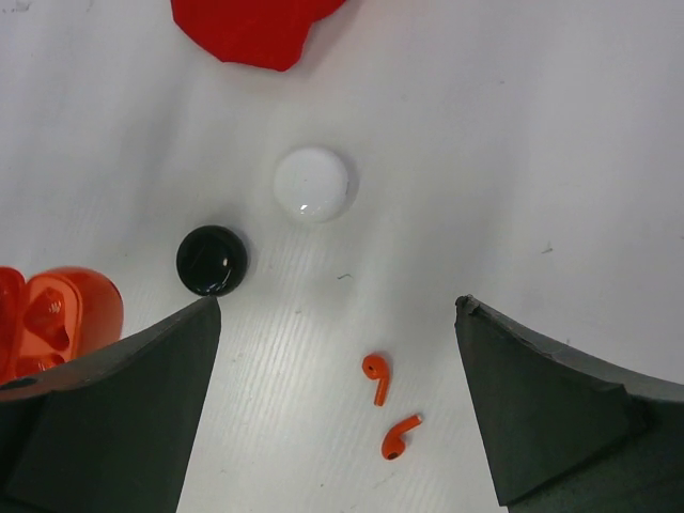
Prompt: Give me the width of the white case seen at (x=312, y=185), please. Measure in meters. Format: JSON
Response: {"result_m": 0.051}

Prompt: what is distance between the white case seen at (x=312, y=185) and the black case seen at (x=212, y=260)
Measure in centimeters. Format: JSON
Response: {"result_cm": 8.2}

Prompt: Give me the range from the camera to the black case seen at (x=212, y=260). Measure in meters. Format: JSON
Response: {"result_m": 0.272}

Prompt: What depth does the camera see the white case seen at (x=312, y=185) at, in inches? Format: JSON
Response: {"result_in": 10.2}

